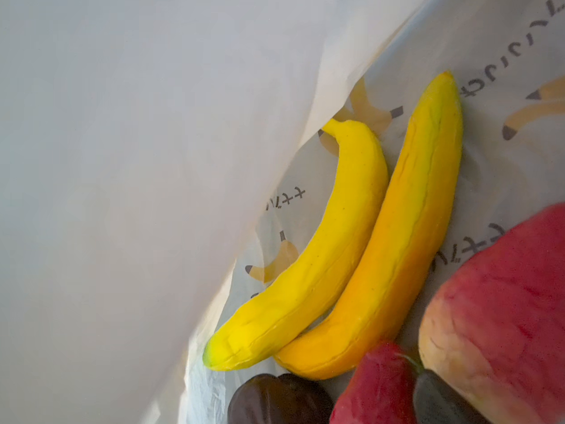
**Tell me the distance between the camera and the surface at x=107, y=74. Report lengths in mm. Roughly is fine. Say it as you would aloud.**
three hundred thirty-three millimetres

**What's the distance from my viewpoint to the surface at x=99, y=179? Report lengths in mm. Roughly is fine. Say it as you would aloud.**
three hundred forty-five millimetres

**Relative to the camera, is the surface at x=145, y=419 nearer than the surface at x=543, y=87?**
no

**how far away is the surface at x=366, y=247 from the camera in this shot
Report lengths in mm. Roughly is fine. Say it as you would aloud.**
one hundred fifty-two millimetres

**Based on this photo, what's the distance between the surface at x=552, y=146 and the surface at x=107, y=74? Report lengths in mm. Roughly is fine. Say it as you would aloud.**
three hundred eighty-five millimetres

